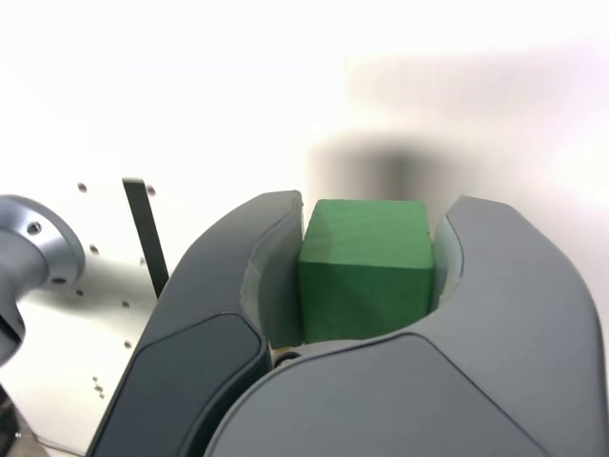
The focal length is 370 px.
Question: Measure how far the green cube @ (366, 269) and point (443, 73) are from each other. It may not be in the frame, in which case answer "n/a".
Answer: 179 millimetres

